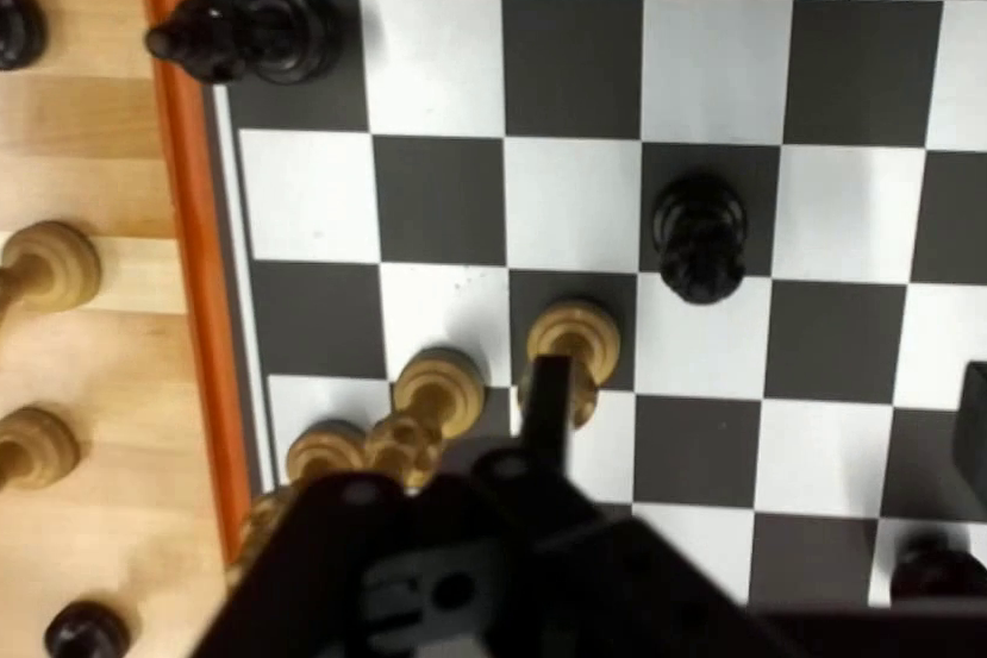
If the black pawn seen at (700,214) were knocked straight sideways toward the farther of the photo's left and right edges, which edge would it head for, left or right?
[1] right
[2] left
2
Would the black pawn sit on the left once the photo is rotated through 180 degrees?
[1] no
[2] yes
2
